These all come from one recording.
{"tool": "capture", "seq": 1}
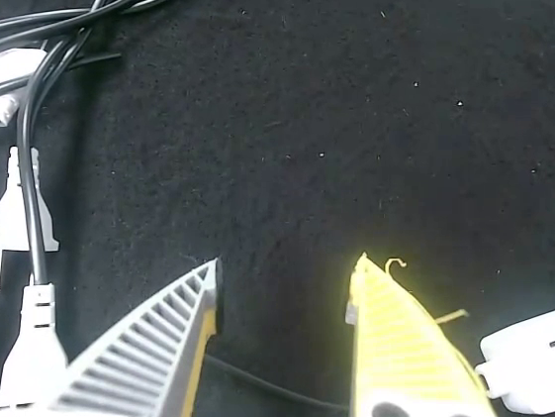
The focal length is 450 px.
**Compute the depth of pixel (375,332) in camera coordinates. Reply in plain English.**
That's 10 centimetres.

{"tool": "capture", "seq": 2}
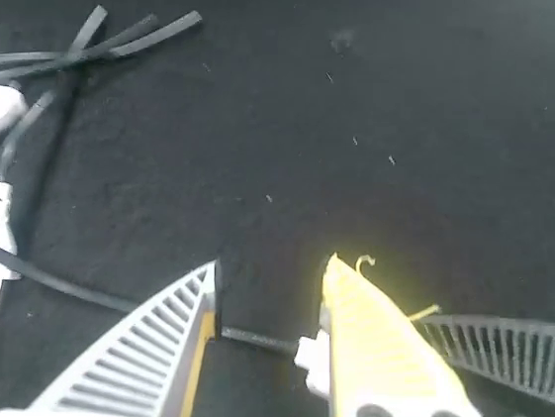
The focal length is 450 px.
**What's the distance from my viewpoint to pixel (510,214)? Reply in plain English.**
Its depth is about 25 centimetres.

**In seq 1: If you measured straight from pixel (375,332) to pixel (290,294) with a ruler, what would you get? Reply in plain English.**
About 7 centimetres.

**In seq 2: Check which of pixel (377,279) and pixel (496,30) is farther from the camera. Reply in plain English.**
Pixel (496,30), it's more distant.

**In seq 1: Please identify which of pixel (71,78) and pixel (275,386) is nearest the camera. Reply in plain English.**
The closer one is pixel (275,386).

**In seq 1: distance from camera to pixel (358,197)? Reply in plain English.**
19 centimetres or so.

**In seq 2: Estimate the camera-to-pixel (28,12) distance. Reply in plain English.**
It's roughly 24 centimetres from the lens.

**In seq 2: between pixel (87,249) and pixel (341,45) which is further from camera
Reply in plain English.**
My answer is pixel (341,45).

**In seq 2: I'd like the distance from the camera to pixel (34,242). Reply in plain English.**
About 19 centimetres.

